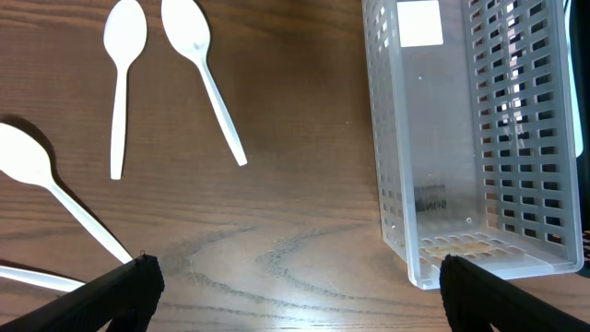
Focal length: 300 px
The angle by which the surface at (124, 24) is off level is 1°.
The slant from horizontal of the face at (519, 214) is 85°.
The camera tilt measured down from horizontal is 86°.
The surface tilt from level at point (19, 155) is 7°.
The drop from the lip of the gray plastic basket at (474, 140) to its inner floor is 9.5cm.
